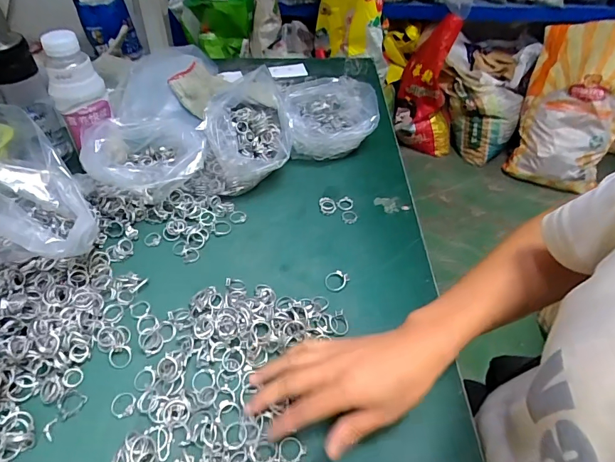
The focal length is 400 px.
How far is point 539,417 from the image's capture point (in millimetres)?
254

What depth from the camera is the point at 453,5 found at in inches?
60.81

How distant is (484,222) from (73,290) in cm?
149.5

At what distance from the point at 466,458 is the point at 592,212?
21.3 centimetres

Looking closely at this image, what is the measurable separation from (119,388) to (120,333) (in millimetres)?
51

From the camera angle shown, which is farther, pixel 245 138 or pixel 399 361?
pixel 245 138

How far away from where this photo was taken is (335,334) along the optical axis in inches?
16.12

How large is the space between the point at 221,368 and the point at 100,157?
0.287m

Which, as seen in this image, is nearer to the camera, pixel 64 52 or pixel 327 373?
pixel 327 373

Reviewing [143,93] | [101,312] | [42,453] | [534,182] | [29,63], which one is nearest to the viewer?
[42,453]

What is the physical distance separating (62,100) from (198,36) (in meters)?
1.383

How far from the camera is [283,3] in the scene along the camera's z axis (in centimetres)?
168.7

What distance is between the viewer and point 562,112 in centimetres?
163.1

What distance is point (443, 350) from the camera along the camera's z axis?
0.334m

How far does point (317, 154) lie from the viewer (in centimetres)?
60.1

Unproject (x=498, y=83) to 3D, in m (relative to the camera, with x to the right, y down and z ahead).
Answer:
(0.837, -0.656, 1.798)

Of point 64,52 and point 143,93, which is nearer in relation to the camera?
point 64,52

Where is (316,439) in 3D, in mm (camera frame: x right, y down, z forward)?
(6, 173, 345)

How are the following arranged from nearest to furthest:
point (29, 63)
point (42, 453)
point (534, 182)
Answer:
point (42, 453)
point (29, 63)
point (534, 182)

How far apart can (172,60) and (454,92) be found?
4.577 ft

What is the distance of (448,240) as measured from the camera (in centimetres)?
151.8

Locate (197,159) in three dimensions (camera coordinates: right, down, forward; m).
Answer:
(-0.143, -0.093, 0.497)

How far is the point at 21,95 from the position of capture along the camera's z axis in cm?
50.1
